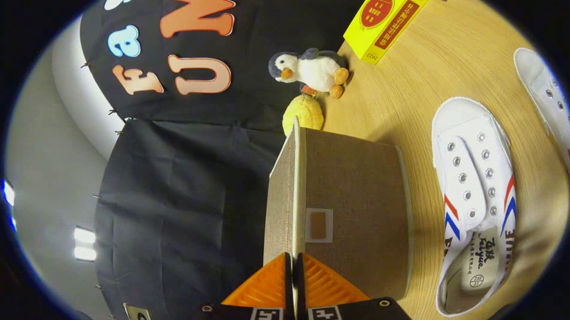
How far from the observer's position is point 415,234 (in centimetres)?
20.6

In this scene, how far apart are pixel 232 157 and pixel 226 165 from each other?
6.5 cm

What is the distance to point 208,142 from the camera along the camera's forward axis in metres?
1.17

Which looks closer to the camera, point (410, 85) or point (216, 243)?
point (410, 85)

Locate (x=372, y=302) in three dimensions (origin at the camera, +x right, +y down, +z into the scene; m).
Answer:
(0.041, 0.075, 0.060)

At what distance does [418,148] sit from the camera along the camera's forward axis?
0.23 metres

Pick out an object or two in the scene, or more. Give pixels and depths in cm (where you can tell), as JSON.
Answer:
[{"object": "storage box", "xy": [359, 214], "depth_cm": 19.7}, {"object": "wooden table", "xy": [428, 76], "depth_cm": 21.1}, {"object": "white shoe", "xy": [473, 202]}, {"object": "plush penguin", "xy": [310, 70], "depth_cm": 46.2}, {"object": "yellow round toy", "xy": [304, 113], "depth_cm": 56.1}, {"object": "yellow carton", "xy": [386, 21]}]

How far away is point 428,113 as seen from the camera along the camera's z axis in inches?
8.58

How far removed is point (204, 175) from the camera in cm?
110.7

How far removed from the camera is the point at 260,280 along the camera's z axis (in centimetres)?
9.6

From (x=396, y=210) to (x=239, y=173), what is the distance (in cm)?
102.0

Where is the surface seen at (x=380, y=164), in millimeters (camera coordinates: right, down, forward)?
(124, 5, 238)

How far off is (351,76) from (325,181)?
0.40m

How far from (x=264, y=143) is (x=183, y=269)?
1.01m

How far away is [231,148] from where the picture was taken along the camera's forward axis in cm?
117.4

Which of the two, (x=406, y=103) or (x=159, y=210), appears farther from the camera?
(x=159, y=210)

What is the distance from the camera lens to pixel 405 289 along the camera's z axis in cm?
17.0

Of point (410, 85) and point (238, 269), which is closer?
point (410, 85)
